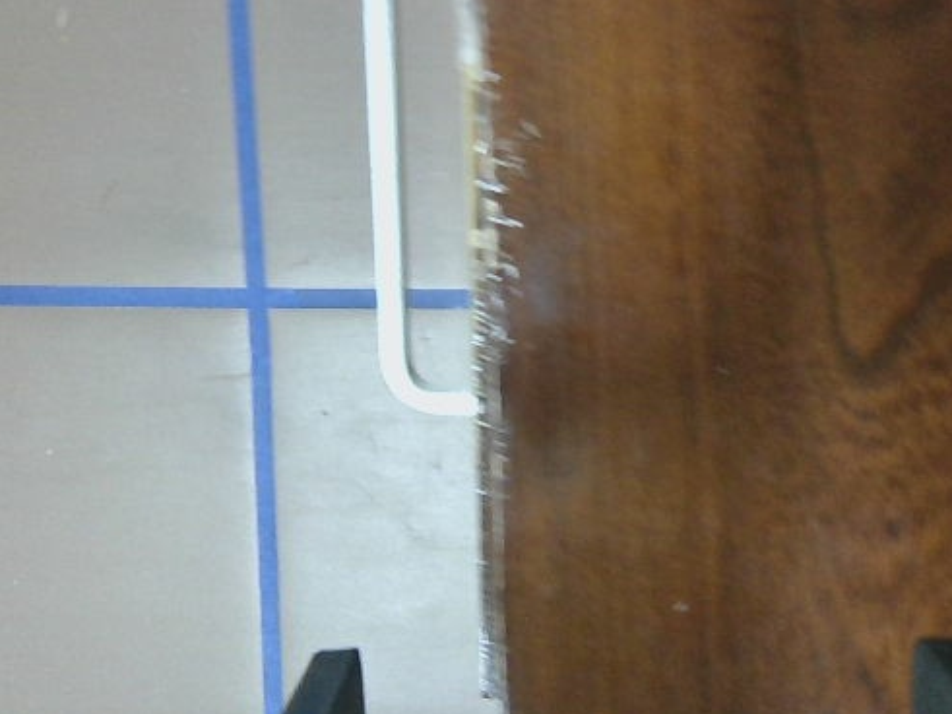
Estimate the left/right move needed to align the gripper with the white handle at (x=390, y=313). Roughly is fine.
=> left by 10 centimeters
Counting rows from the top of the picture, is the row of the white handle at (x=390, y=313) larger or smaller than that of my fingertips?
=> smaller
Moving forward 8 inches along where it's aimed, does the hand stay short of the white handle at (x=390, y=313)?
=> yep
